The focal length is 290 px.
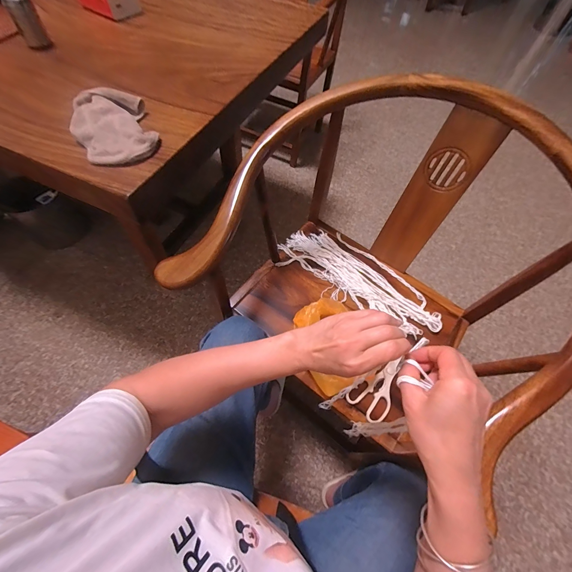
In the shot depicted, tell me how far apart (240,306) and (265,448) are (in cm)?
54.1

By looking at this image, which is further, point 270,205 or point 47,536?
point 270,205

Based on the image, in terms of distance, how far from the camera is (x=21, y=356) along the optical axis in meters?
1.11

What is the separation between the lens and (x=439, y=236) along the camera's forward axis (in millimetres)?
1505

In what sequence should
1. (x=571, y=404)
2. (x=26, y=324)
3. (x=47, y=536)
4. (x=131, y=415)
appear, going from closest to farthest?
(x=47, y=536)
(x=131, y=415)
(x=571, y=404)
(x=26, y=324)

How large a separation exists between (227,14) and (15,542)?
1146 mm

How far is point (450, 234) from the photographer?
4.982 feet

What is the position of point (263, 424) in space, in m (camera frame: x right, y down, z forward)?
(-0.079, 0.482, 1.000)

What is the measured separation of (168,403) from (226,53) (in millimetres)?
774

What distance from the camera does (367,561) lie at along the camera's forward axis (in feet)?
1.45

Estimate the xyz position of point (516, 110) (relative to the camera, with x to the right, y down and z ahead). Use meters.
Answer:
(0.402, -0.306, 0.500)

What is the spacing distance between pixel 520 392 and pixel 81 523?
501 mm

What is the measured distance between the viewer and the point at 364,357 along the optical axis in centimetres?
28.6

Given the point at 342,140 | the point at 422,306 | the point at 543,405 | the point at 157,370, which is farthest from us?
the point at 342,140

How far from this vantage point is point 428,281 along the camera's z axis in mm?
1352

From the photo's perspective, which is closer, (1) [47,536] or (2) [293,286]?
(1) [47,536]

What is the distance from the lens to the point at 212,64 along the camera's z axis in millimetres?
661

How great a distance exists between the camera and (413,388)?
10.91 inches

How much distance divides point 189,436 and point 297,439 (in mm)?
609

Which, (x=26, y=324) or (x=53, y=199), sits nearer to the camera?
(x=26, y=324)

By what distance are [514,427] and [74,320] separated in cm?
147.2

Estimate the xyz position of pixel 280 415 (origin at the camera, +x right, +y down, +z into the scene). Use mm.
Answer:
(-19, 457, 1012)

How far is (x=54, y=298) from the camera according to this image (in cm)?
126.9
